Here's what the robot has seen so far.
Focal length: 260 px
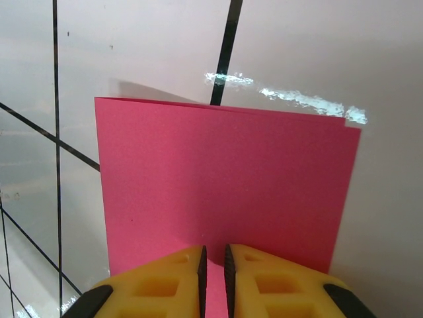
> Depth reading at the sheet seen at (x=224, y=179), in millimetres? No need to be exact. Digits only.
85
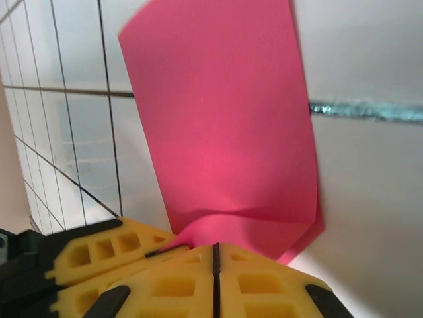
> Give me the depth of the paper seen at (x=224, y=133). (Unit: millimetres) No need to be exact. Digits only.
111
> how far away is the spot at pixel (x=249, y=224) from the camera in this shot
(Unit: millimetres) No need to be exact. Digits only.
109
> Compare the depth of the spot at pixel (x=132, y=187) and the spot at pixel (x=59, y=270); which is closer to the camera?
spot at pixel (x=59, y=270)
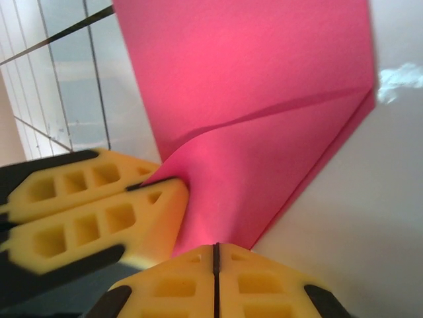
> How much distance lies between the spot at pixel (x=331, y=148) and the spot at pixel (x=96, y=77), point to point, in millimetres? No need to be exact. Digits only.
153
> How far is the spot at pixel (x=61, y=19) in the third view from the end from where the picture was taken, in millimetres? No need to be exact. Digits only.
123
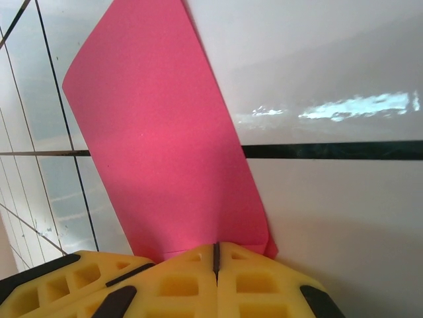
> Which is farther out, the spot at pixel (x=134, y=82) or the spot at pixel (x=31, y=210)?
spot at pixel (x=31, y=210)
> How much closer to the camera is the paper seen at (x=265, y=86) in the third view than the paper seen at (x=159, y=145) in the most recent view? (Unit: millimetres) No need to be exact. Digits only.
30
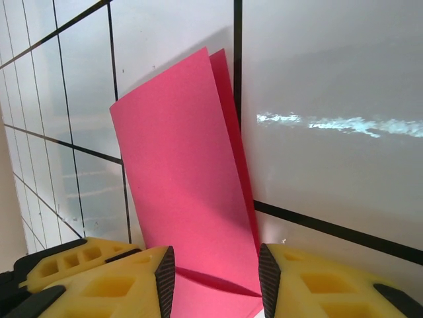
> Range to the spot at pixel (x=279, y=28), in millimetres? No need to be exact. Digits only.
83
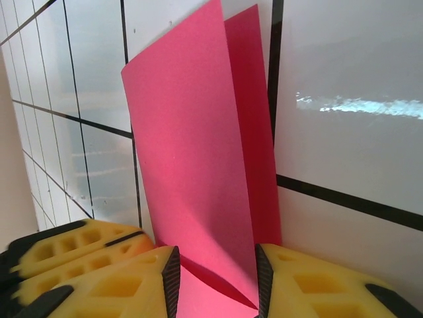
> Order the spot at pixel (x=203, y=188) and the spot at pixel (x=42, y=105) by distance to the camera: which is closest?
spot at pixel (x=203, y=188)
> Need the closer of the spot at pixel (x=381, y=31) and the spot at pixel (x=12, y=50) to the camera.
spot at pixel (x=381, y=31)
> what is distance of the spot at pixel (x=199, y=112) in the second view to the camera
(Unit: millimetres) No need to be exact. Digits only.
119
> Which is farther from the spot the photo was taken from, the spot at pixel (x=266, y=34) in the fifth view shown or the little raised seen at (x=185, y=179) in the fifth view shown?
little raised seen at (x=185, y=179) in the fifth view shown
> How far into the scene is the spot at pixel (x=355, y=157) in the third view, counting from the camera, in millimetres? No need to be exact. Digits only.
62
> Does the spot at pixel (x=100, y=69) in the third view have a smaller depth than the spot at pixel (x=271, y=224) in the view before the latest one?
No
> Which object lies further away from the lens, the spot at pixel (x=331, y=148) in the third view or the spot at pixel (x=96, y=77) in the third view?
spot at pixel (x=96, y=77) in the third view
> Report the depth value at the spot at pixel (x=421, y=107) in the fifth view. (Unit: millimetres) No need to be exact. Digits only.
62
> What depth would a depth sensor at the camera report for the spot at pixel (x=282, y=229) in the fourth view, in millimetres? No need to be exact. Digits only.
76
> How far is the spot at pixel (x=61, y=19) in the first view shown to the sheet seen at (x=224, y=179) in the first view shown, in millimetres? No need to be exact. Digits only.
112
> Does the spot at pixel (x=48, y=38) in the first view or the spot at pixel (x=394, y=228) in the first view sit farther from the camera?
spot at pixel (x=48, y=38) in the first view
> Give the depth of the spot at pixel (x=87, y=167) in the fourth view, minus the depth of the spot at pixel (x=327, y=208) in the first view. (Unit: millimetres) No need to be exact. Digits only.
93
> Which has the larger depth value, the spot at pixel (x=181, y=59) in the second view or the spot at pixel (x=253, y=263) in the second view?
spot at pixel (x=181, y=59) in the second view
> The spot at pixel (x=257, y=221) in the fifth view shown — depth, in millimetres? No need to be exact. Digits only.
103
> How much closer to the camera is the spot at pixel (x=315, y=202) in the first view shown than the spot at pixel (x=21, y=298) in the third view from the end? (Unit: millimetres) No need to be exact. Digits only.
34
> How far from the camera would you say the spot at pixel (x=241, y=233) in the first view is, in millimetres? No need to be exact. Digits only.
87
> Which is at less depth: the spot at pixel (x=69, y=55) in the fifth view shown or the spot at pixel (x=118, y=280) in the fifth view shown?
spot at pixel (x=118, y=280) in the fifth view shown
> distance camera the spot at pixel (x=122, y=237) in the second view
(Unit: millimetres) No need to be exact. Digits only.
135
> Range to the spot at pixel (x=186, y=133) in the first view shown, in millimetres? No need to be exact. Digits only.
90
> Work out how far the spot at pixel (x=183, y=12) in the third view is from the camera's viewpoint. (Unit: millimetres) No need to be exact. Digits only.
92
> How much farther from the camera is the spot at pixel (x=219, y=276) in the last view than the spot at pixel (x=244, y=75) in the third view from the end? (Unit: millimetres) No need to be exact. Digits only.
52
